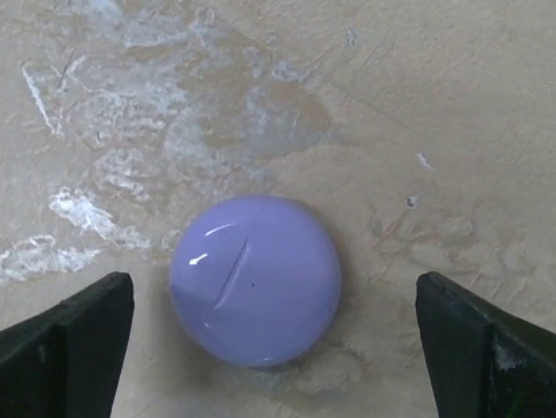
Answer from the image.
The depth of point (326, 107) is 167 millimetres.
The depth of the closed lavender round case @ (257, 282) is 146 millimetres.
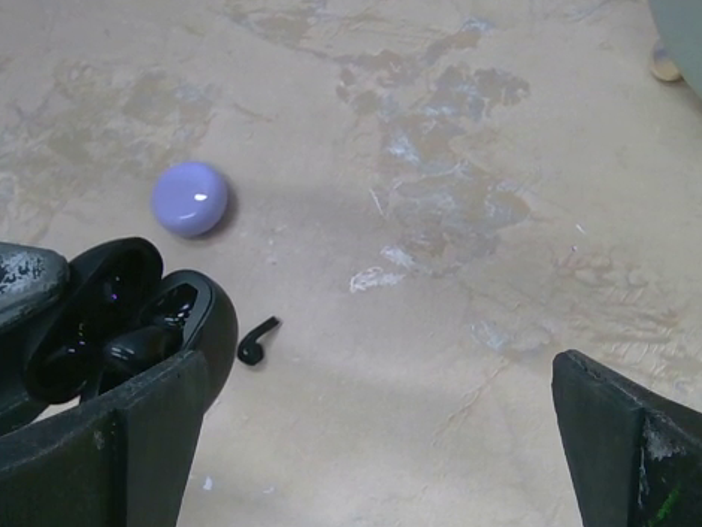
The depth of the case @ (120, 321) is 155 millimetres.
The depth of the lavender puck @ (190, 197) is 376 millimetres.
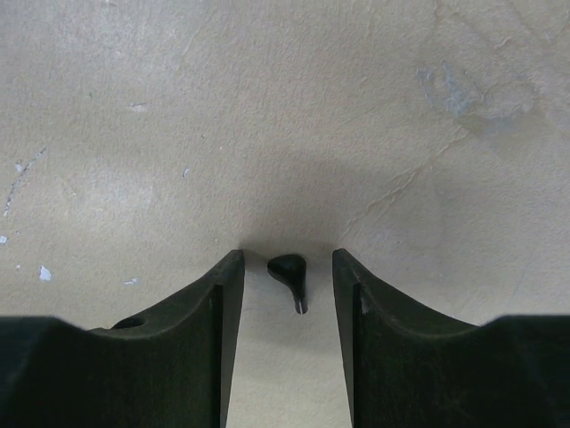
The depth of the tiny black comma-shaped earbud @ (288, 271) is 154 millimetres.
The depth of point (543, 413) is 30 millimetres.
